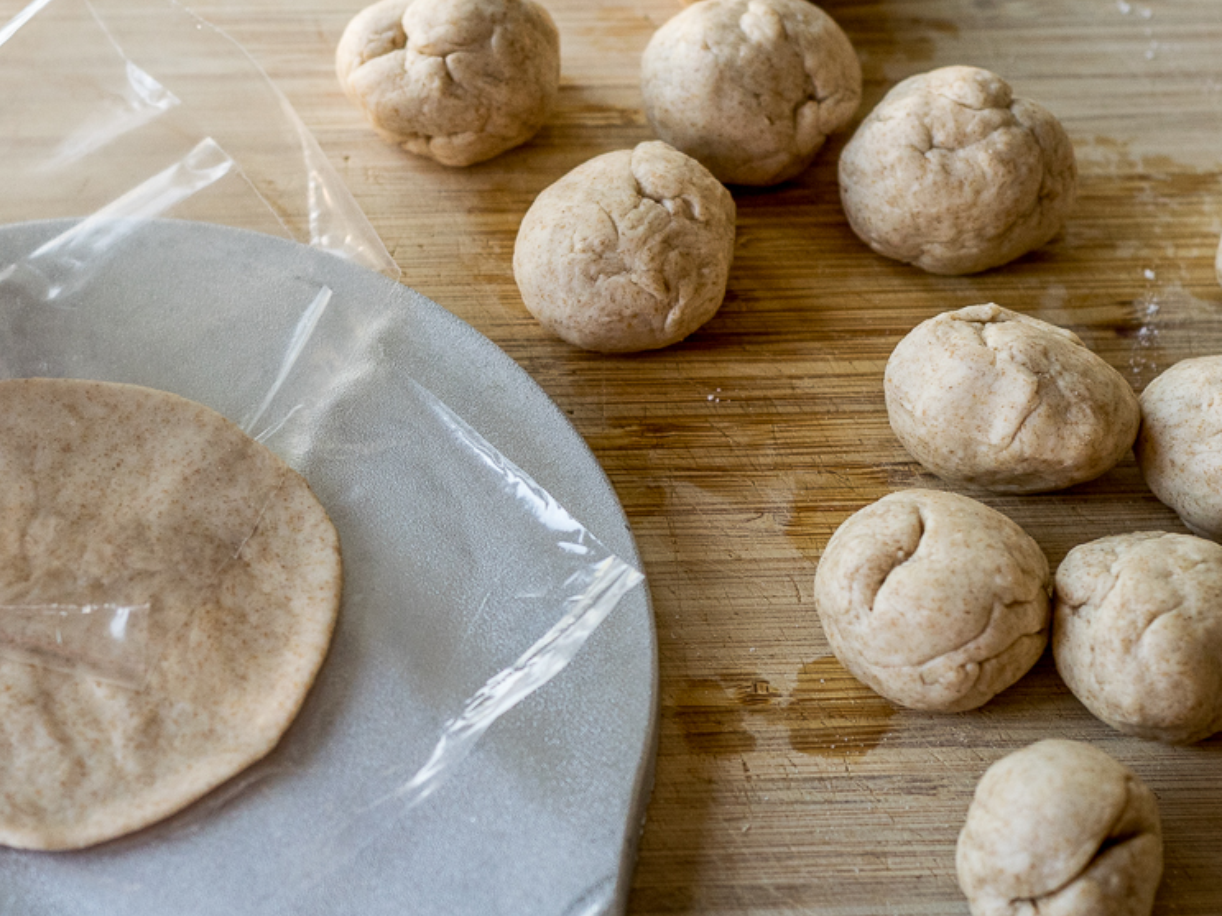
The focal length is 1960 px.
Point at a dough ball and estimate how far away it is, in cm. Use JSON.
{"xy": [1007, 403], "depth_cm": 34.9}
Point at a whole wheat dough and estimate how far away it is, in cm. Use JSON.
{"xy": [32, 607], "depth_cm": 32.8}
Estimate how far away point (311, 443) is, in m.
0.356
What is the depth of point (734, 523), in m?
0.360
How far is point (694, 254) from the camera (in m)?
0.372
